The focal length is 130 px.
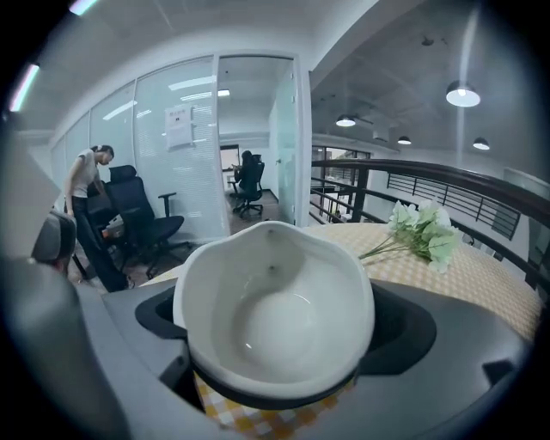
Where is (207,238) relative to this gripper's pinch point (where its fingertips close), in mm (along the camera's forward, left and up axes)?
(1469, 887, -225)

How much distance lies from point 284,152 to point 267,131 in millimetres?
2307

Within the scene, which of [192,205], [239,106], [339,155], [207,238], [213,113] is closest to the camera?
[213,113]

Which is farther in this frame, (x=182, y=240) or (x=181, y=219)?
(x=182, y=240)

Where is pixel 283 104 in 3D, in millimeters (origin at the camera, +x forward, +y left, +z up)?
(1535, -110, 1650)

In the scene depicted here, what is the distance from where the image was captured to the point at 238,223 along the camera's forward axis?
2278 millimetres

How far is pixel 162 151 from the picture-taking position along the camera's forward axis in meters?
1.09

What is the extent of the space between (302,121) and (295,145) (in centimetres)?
28.8

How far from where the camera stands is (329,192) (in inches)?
188.04

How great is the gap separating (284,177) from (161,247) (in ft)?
6.56

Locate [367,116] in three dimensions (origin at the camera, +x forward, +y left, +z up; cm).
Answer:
(280.4, -275.4, 303.4)

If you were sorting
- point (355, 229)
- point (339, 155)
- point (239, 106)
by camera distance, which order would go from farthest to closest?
point (339, 155) > point (239, 106) > point (355, 229)

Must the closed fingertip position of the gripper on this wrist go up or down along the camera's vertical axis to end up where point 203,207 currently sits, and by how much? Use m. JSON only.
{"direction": "up", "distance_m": 0.170}

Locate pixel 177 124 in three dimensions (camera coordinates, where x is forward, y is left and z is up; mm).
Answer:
(1021, 1067, 1014)

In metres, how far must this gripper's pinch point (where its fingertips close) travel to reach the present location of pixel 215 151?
1.49

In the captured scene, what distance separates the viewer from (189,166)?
122.7cm

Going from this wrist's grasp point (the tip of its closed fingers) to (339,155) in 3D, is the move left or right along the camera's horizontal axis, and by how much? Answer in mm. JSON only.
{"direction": "right", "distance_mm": 2504}

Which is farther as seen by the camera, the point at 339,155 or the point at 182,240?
the point at 339,155

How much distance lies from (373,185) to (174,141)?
658.2 cm

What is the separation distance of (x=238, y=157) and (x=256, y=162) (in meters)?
2.23

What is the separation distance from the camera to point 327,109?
3.10 m

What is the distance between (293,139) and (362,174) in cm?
95.5

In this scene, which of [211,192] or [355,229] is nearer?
[355,229]

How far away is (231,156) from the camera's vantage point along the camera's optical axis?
398.2 centimetres

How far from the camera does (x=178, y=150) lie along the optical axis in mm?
1136

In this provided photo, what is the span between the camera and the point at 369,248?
21.6 cm

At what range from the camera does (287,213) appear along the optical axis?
201.8 cm
